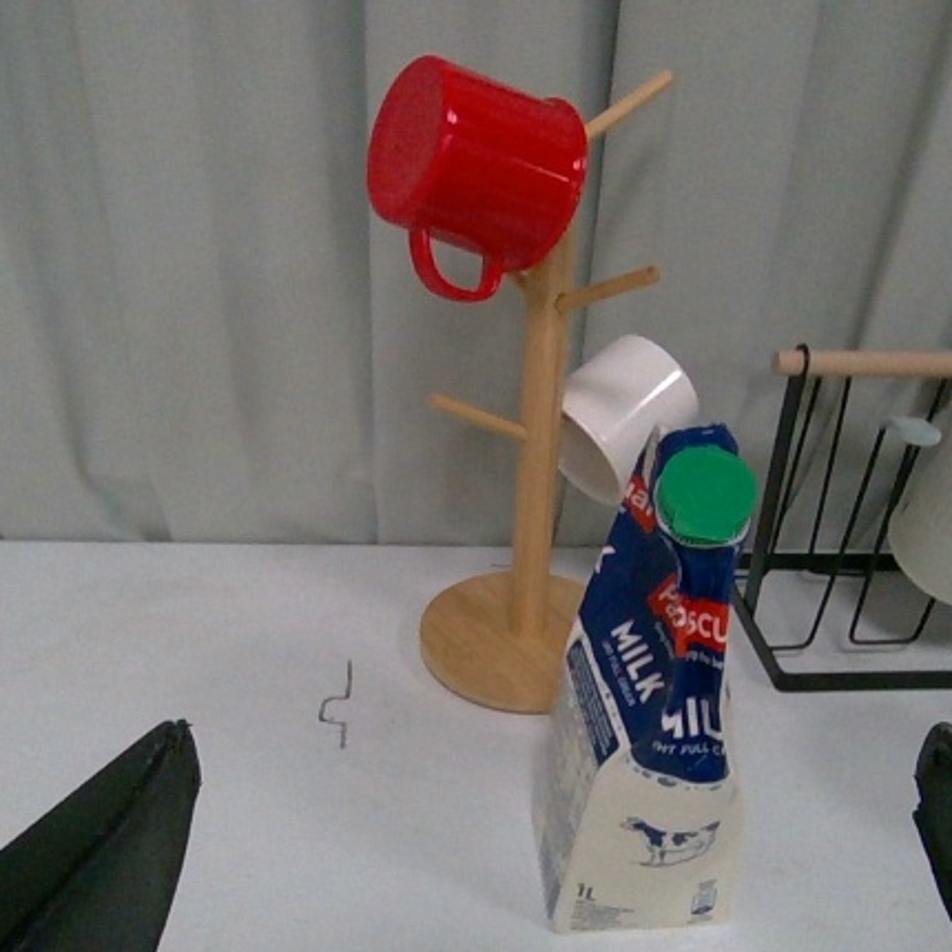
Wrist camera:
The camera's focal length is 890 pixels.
In a NumPy image array indexed as img[row, col] with row 0 at the top, is the row index of the cup larger than that of the green cap near x=705, y=485?
no

If the robot was trying to centre the green cap near x=705, y=485, did its aim overshoot to the left?
yes

After applying np.flipud to the image, which would appear lower, the cup or the green cap near x=705, y=485?
the cup

If you cut out the green cap near x=705, y=485 and the cup and pasted them in a row reversing their left-to-right order, which would be leftmost, the green cap near x=705, y=485 or the cup?
the green cap

